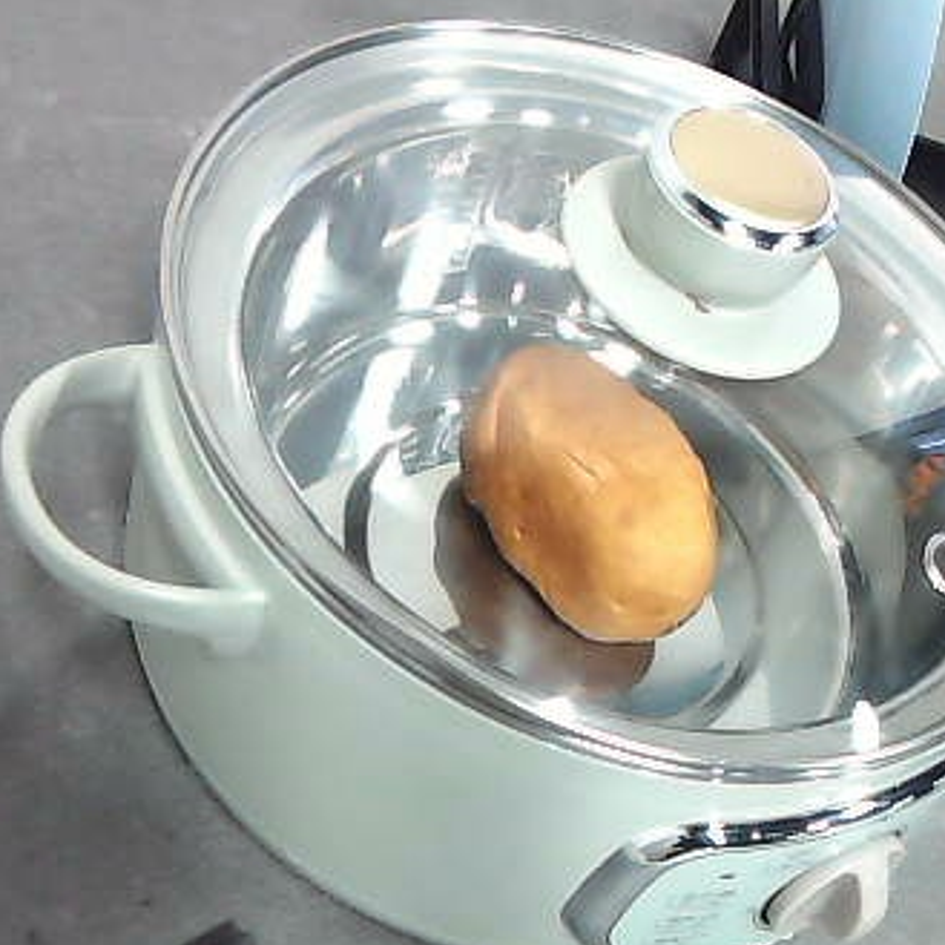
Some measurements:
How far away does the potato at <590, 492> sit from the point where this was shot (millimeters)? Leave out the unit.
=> 354
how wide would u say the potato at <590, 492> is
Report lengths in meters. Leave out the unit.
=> 0.086
